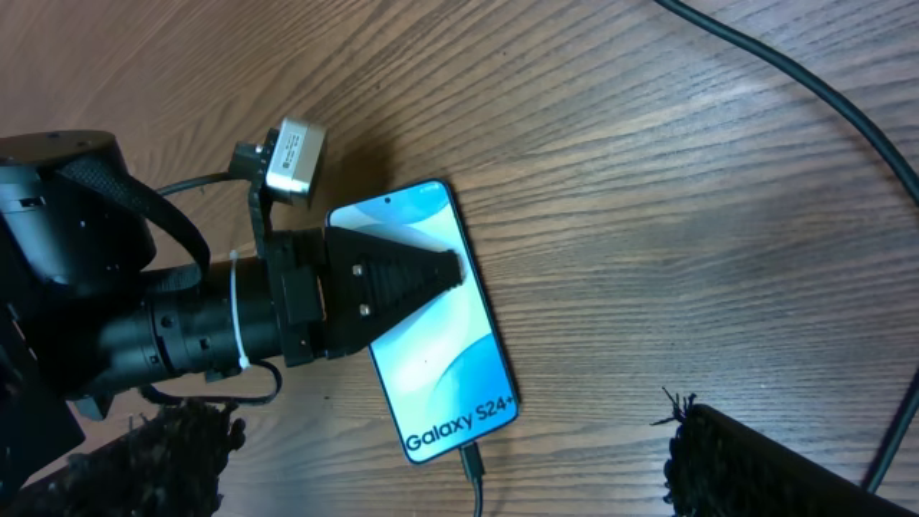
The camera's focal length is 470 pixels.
**Question:** Hey, is the phone within 12 centimeters of your fingertips right now? Yes or no?
**Answer:** No

